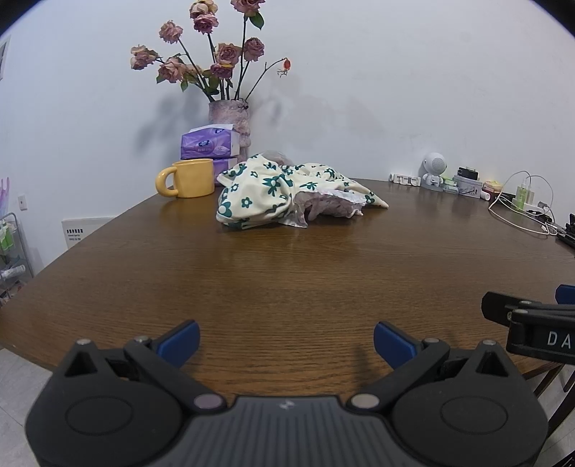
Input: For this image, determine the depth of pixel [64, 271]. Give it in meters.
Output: Around 0.254 meters.
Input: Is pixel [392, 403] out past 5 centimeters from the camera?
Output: Yes.
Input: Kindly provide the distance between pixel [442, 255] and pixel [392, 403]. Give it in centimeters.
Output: Around 32.0 centimeters.
